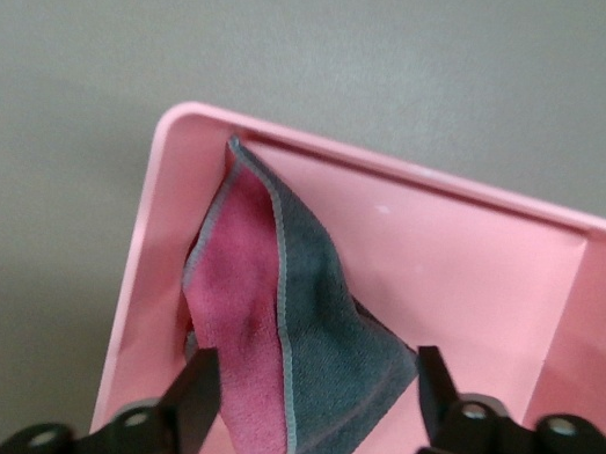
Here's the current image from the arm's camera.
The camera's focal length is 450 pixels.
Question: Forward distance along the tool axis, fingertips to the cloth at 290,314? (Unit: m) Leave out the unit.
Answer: 0.067

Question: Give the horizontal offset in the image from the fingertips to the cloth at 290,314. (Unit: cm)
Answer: left: 1.9

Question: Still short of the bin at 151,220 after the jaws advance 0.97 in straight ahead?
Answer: nope

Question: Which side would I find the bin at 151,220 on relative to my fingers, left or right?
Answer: left

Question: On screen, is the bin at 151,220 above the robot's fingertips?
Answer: yep

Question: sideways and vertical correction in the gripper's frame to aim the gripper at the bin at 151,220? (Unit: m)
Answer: left: 0.065, up: 0.050

